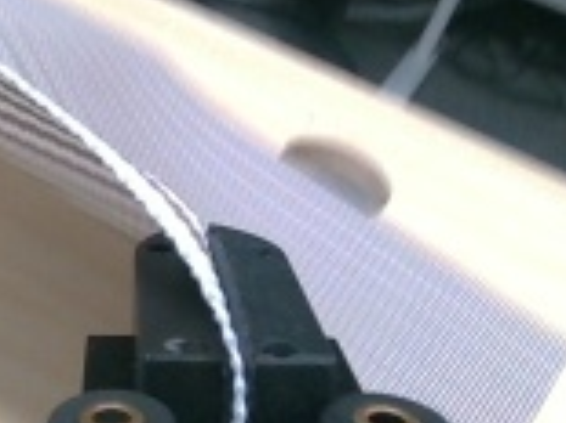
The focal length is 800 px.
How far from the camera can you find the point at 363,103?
0.411 m

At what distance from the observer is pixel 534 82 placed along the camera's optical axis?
86.88 inches

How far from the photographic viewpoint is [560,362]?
311 mm

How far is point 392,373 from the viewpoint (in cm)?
27.8

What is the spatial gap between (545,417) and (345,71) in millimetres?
1700

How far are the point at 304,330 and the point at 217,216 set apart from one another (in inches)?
8.91

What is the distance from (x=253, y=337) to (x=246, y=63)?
33.5 cm

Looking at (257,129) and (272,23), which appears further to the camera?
(272,23)

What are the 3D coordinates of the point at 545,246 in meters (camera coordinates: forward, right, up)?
(0.366, 0.109, -0.015)

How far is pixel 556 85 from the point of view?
2231 mm

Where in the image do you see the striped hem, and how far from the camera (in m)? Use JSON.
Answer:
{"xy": [231, 377], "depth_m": 0.078}

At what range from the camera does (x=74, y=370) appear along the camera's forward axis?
0.233m

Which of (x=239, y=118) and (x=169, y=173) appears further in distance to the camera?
(x=239, y=118)

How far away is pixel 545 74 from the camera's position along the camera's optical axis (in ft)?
7.425

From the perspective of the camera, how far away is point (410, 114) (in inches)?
16.40

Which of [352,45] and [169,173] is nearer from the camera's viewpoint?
[169,173]

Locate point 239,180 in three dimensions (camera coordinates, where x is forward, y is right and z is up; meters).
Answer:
(0.330, -0.019, 0.013)

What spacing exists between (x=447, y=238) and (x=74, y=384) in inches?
6.98
